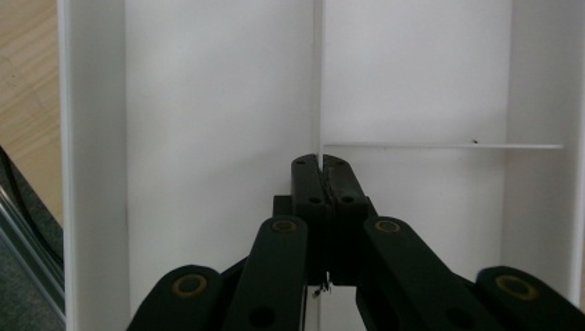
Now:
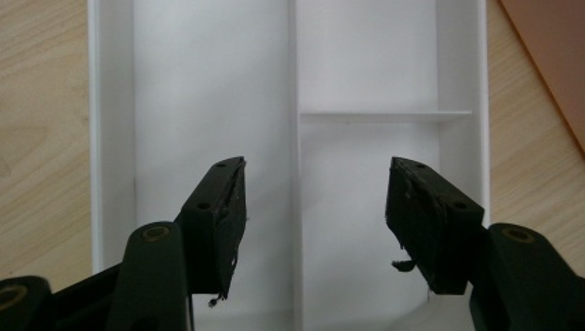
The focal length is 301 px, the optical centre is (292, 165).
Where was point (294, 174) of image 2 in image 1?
hidden
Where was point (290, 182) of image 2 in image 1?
hidden
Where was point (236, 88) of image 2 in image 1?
[271, 114]
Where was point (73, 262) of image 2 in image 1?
[151, 250]
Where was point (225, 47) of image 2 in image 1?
[261, 78]
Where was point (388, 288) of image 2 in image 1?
hidden
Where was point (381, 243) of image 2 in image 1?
hidden
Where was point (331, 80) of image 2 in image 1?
[353, 104]
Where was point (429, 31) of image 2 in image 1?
[445, 55]
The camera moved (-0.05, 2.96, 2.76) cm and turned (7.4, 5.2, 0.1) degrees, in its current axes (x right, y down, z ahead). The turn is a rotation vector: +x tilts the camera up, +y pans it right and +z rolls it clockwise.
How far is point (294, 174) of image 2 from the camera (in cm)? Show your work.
In image 1: hidden, so can't triangulate
Depth by eye ≈ 14.2 cm
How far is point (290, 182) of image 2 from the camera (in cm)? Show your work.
In image 1: hidden, so can't triangulate
Depth by eye ≈ 14.6 cm
